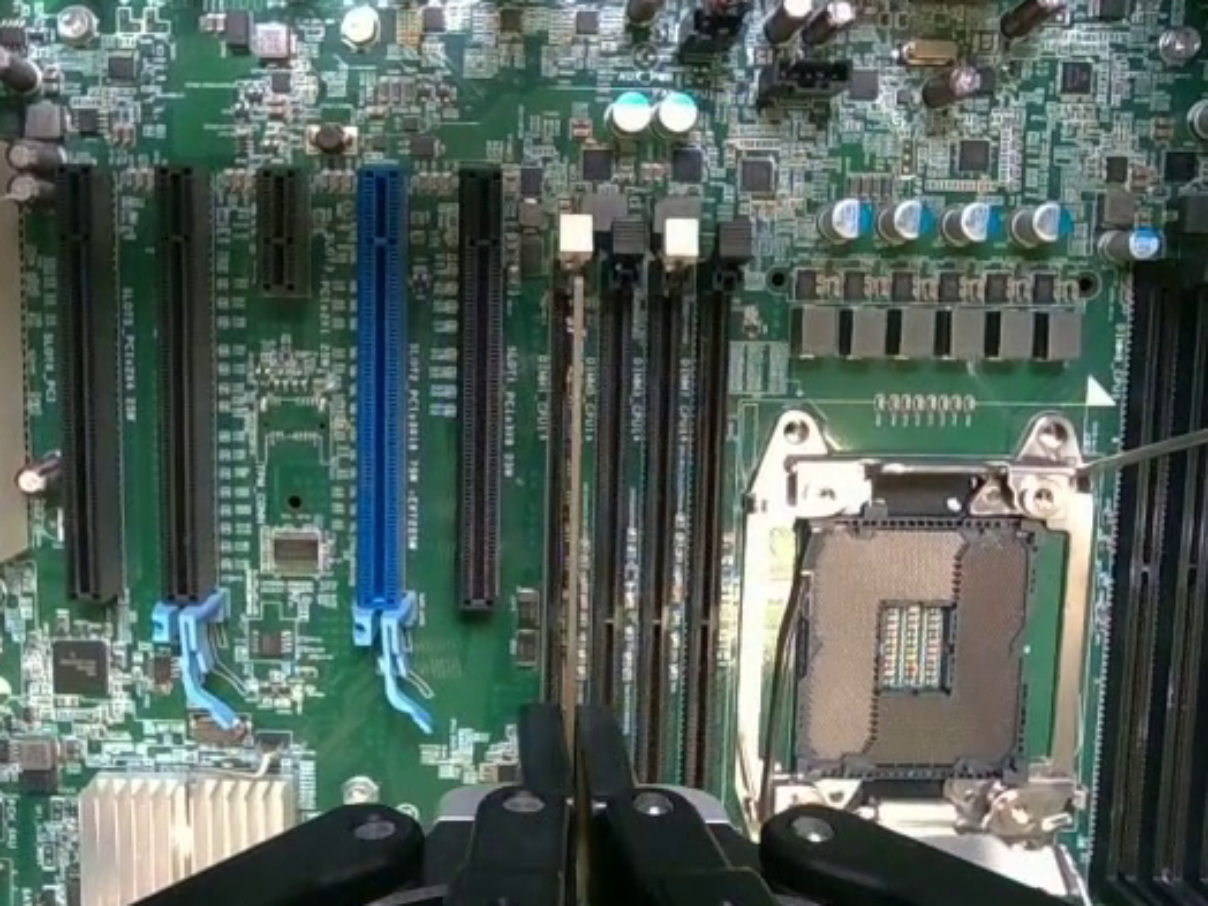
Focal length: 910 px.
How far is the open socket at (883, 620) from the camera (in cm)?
20.5
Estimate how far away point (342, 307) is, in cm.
19.3
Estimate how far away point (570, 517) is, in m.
0.194
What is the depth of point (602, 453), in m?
0.194
